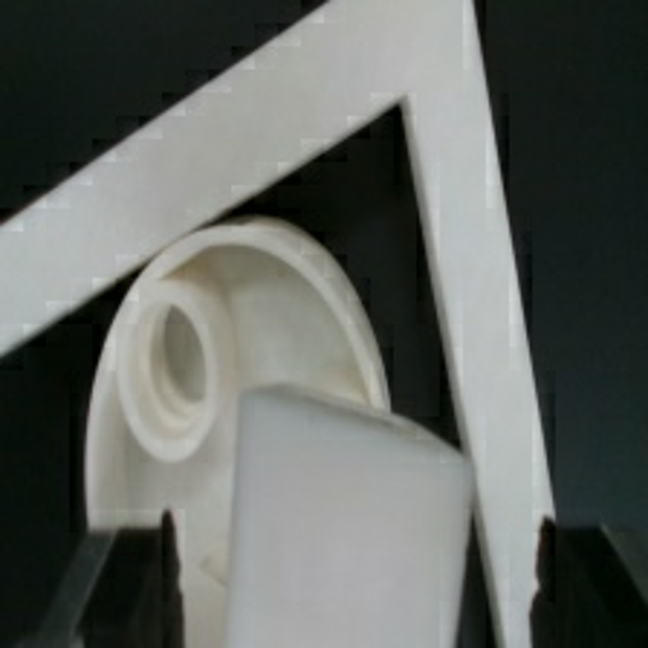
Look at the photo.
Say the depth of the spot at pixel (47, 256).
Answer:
13.8 cm
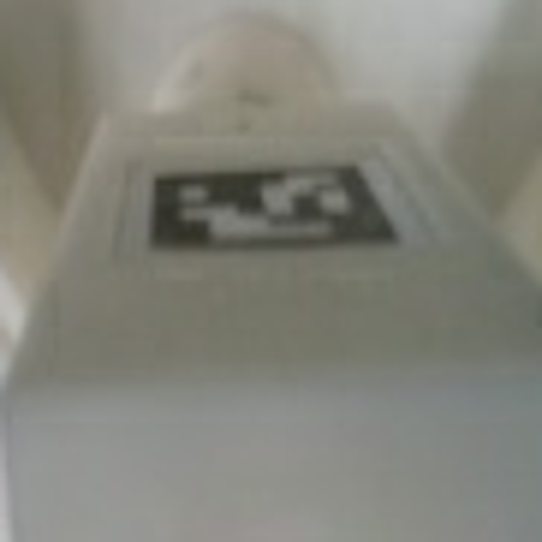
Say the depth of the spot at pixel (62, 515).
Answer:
6.1 cm
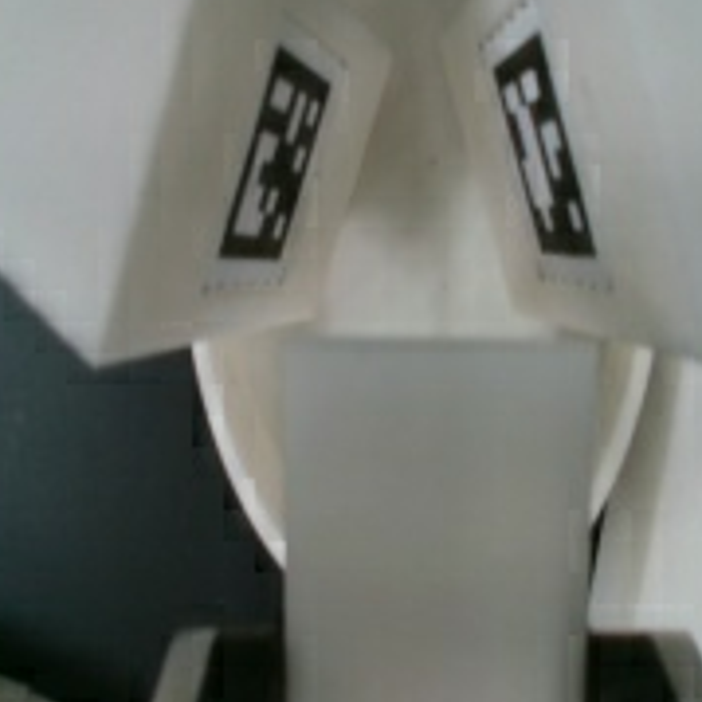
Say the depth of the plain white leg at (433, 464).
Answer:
7.4 cm
